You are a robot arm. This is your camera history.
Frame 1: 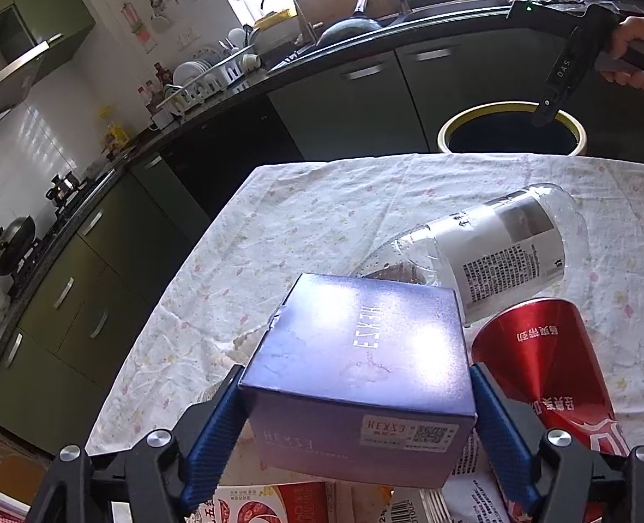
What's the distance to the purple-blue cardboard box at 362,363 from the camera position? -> ~105 mm.
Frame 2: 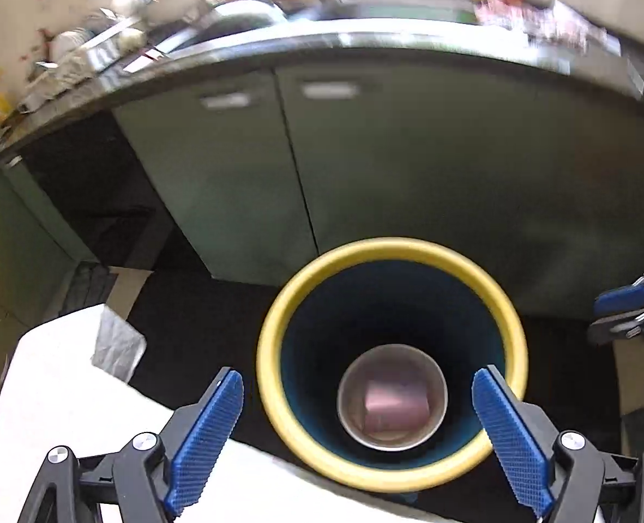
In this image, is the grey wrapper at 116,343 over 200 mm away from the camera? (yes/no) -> Yes.
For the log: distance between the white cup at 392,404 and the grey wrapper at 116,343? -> ~410 mm.
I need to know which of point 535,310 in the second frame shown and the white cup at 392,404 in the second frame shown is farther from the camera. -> Point 535,310 in the second frame shown.
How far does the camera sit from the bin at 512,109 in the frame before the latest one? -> ~476 mm.
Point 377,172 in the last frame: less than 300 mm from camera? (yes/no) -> No.
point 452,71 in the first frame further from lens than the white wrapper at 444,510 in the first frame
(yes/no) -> Yes.
